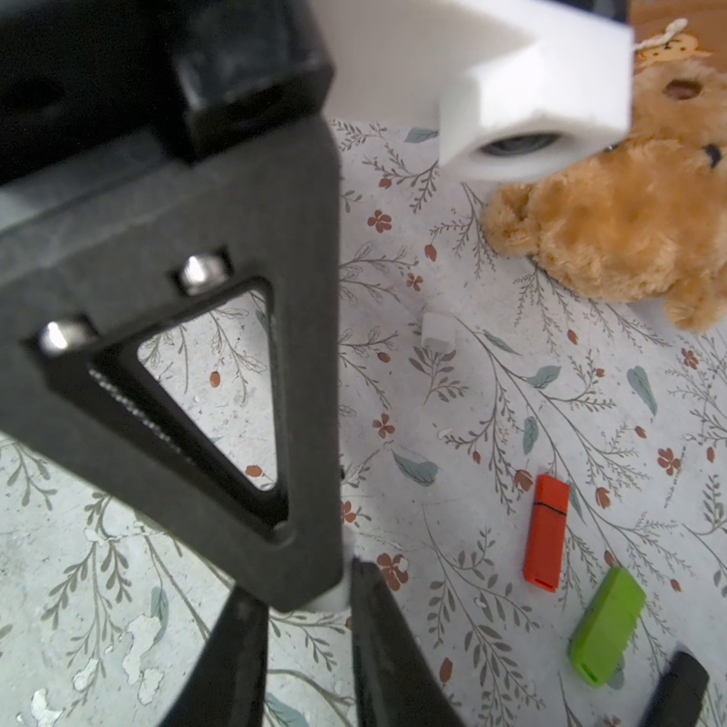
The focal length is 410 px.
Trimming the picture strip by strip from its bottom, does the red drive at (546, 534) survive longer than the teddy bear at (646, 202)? no
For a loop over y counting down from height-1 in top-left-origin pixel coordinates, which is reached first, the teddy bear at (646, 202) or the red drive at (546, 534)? the red drive
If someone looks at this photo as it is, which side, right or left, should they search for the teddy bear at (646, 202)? right
